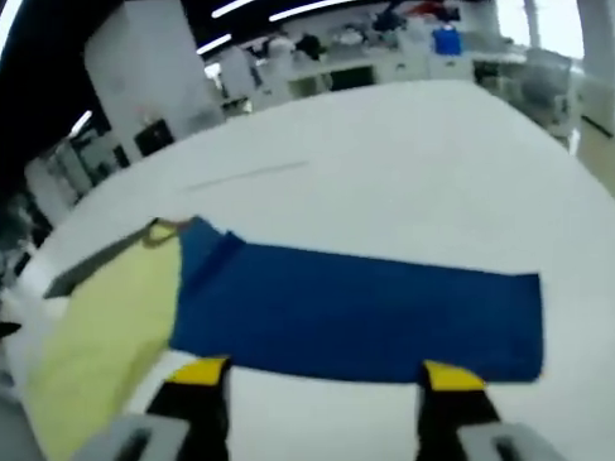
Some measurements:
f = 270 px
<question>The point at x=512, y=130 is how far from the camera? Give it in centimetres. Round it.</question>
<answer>about 35 centimetres</answer>
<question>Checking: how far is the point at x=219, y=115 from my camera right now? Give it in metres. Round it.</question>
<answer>about 2.70 metres</answer>
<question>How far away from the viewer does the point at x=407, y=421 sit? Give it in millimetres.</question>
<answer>about 118 millimetres</answer>
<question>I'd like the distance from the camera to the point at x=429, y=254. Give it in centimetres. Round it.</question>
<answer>about 21 centimetres</answer>
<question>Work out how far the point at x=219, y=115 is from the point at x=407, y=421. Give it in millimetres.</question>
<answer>about 3142 millimetres</answer>
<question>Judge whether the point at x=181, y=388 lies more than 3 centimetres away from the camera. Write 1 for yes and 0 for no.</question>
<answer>1</answer>
